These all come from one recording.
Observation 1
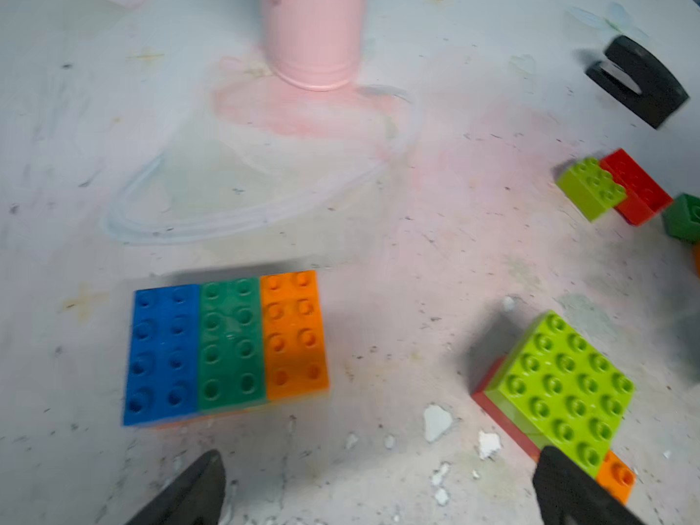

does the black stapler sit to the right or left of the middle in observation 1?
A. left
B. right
B
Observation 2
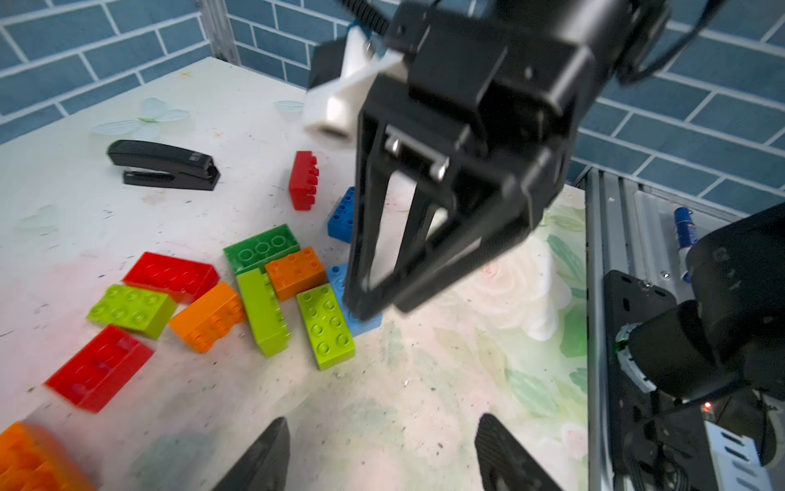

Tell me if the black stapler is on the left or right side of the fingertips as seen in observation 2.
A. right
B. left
B
